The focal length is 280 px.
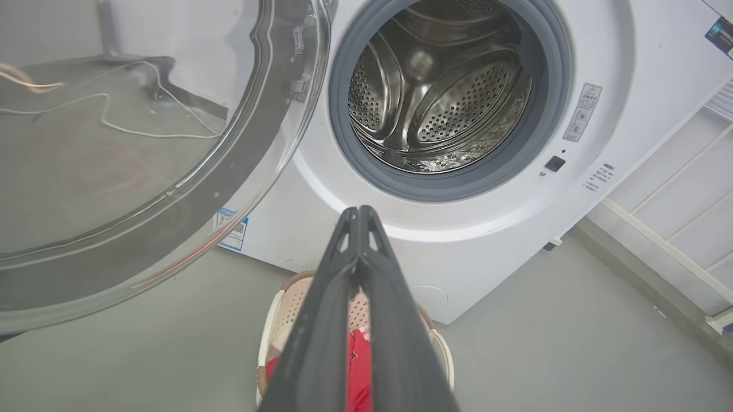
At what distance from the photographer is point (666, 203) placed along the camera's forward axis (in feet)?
4.25

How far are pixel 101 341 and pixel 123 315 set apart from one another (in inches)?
1.99

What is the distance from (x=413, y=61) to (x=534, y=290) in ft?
2.93

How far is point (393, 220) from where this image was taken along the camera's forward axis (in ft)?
1.75

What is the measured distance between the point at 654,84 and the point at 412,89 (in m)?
0.51

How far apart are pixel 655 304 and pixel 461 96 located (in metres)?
1.49

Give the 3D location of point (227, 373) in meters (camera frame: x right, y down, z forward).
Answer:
(-0.235, 0.299, 0.471)

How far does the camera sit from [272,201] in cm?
51.9

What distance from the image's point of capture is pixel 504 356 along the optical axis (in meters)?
0.73

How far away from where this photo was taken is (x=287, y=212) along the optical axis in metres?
0.53

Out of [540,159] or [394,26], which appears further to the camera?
[394,26]

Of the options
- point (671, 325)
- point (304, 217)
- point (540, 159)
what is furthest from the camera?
point (671, 325)

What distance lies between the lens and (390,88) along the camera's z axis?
76.1 centimetres

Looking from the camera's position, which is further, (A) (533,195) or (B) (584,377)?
(B) (584,377)

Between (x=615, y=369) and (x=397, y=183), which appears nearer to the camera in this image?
(x=397, y=183)

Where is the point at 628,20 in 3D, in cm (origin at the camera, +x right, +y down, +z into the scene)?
(31.8, -21.6, 31.6)

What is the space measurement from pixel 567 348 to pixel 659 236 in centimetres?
101.6

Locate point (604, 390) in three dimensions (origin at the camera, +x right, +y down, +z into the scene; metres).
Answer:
(0.692, 0.552, 0.766)

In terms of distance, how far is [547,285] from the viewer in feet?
3.51

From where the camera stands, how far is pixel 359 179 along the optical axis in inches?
19.54

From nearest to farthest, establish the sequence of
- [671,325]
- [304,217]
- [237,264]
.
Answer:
[304,217] → [237,264] → [671,325]

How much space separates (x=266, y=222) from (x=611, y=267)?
1.73 m

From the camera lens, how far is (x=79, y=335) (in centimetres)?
42.5
